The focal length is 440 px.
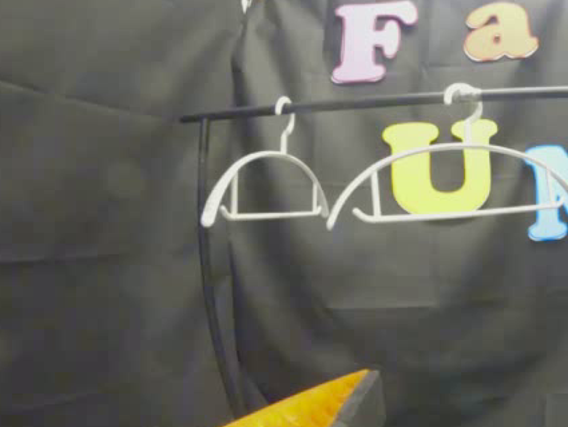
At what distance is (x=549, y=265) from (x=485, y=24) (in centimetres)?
88.6

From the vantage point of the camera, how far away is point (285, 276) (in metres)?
1.24

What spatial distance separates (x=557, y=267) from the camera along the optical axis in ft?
3.03

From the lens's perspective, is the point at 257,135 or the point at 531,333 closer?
the point at 531,333

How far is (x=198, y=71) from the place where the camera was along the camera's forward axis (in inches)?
52.37

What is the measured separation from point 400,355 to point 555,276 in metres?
0.48

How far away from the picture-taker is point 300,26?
4.664 ft

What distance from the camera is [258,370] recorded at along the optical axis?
123.0 cm

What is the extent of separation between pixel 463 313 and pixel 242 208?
28.70 inches

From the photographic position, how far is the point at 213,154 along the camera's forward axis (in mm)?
1353

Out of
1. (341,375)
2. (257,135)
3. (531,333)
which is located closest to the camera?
(531,333)

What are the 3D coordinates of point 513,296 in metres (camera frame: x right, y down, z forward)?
(0.566, 0.262, 0.969)

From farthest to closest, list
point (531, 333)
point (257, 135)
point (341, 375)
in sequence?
point (257, 135) → point (341, 375) → point (531, 333)

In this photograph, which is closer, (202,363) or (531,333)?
(531,333)

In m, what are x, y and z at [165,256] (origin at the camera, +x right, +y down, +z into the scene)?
(-0.349, 0.141, 1.185)

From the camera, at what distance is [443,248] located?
107.0 cm

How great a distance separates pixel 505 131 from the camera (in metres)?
1.02

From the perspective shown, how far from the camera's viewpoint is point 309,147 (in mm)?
1322

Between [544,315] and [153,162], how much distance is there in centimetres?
114.8

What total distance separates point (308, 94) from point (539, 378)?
1193 millimetres

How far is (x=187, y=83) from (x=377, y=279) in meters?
0.87

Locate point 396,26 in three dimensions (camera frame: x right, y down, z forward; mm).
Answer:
(336, -708, 1269)
